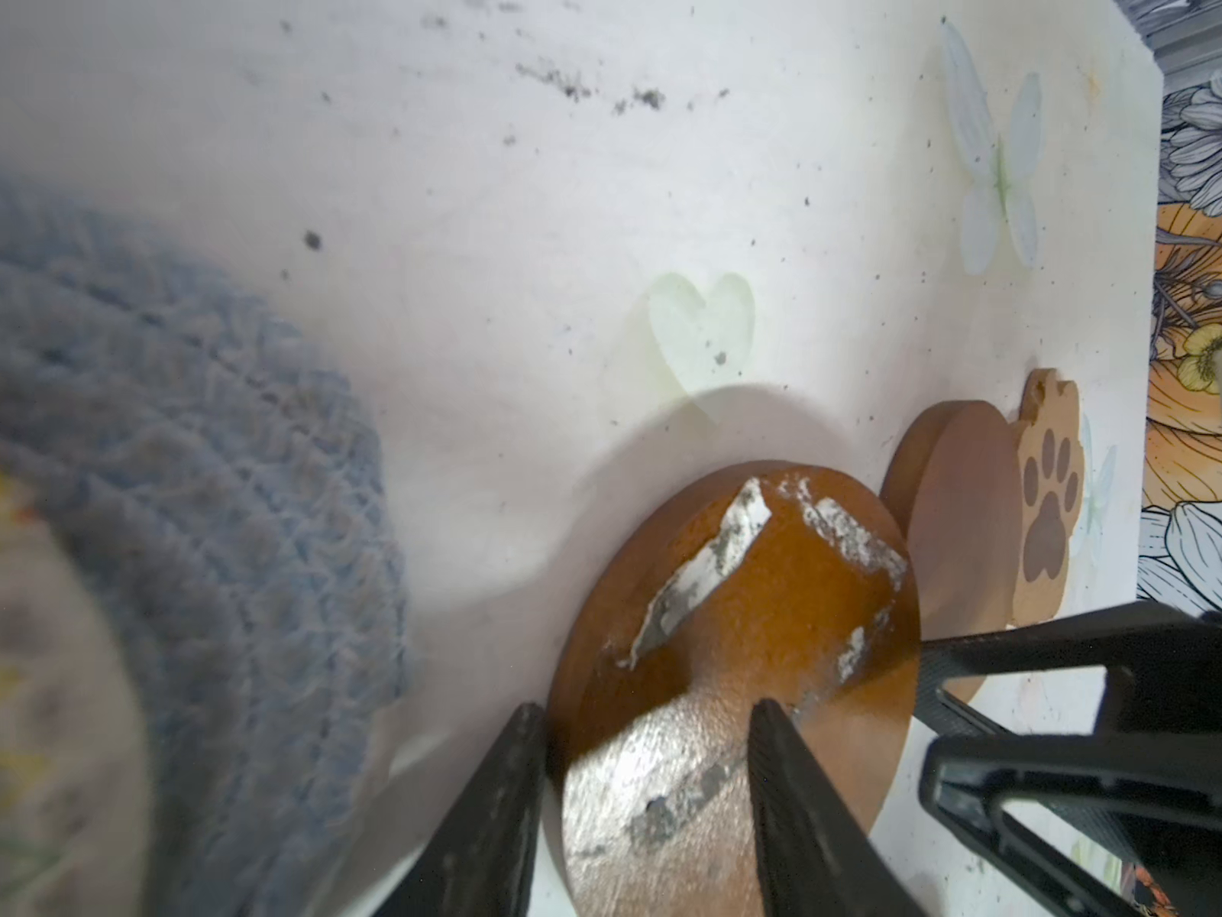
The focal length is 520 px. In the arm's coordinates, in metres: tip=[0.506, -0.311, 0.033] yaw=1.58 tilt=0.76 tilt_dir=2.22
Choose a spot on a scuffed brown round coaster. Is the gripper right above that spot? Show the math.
Scuffed brown round coaster: at (729, 604)
Where the gripper would land: (640, 735)
Gap right in the picture ≈ 0.020 m
Gap up in the picture ≈ 0.020 m
Picture right, in the arm's axes = (cos(yaw), sin(yaw)) = (cos(1.58), sin(1.58)) = (-0.009, 1.000)
Picture up, in the arm's axes = (-sin(yaw), cos(yaw)) = (-1.000, -0.009)
Move = gap right × picture right + gap up × picture up = 0.020 × (-0.009, 1.000) + 0.020 × (-1.000, -0.009) = (-0.020, 0.020) m
Goal = tip + move = (0.506, -0.311) + (-0.020, 0.020) = (0.486, -0.291) m
Distance to move = √((-0.020)² + 0.020²) = 0.028 m
Lined up (within 0.02 m)? 0.028 ≥ 0.02, so no
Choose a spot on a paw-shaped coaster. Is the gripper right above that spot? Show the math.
Paw-shaped coaster: at (1049, 509)
Where the gripper would land: (640, 735)
Gap right in the picture ≈ 0.267 m
Gap up in the picture ≈ 0.012 m
Picture right, in the arm's axes = (cos(yaw), sin(yaw)) = (cos(1.58), sin(1.58)) = (-0.009, 1.000)
Picture up, in the arm's axes = (-sin(yaw), cos(yaw)) = (-1.000, -0.009)
Move = gap right × picture right + gap up × picture up = 0.267 × (-0.009, 1.000) + 0.012 × (-1.000, -0.009) = (-0.014, 0.267) m
Goal = tip + move = (0.506, -0.311) + (-0.014, 0.267) = (0.492, -0.044) m
Distance to move = √((-0.014)² + 0.267²) = 0.267 m
Lined up (within 0.02 m)? 0.267 ≥ 0.02, so no
